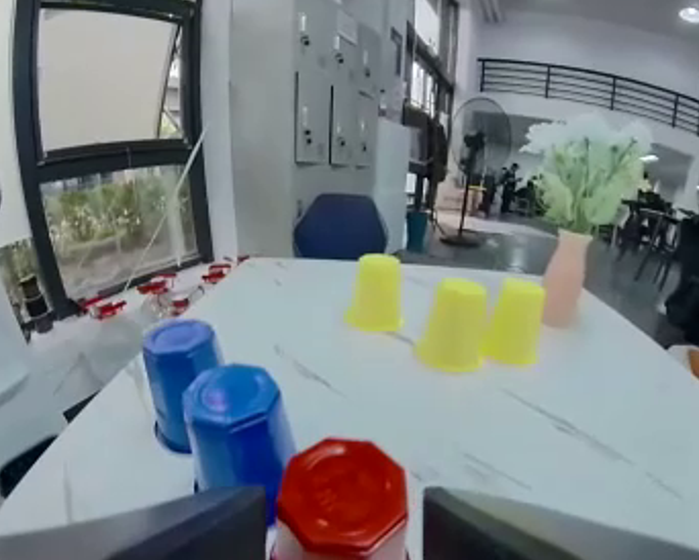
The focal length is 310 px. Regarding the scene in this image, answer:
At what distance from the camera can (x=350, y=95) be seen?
1.699m

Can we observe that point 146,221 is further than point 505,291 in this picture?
Yes

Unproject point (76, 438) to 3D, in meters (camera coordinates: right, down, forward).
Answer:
(-0.218, 0.116, 0.173)

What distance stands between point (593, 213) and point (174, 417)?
49.9 centimetres

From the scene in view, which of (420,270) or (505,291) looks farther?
(420,270)

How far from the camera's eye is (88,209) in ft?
4.297

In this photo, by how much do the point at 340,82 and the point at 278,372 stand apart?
1.767 metres

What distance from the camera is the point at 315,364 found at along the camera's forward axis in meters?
0.292

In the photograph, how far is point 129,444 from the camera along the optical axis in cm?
17.8

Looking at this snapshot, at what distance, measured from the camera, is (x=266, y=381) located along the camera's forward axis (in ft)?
0.475

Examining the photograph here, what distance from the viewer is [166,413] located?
0.175m

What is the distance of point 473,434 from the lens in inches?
8.28

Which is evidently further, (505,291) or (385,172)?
(385,172)

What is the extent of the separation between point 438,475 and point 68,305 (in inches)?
66.86

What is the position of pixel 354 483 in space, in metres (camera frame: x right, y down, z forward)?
(0.002, 0.073, 0.096)

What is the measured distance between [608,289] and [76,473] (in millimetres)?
3273

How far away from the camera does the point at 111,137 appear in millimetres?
1375

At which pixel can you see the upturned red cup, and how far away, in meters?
[342, 532], 0.084 meters
